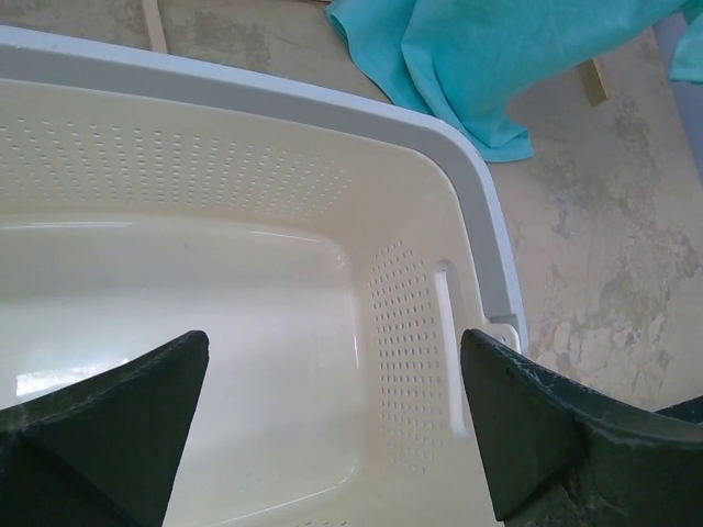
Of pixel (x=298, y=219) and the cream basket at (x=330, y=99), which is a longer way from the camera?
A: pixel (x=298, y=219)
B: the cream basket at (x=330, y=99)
A
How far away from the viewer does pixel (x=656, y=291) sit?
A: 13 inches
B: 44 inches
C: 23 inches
C
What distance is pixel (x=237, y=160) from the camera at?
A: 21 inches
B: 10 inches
B
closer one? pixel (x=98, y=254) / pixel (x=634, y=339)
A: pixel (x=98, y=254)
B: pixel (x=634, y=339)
A
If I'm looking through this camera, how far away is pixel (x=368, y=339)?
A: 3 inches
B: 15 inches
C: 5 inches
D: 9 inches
B
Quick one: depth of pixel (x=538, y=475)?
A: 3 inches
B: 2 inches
A
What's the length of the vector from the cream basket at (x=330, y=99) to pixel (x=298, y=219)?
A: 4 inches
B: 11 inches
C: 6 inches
C
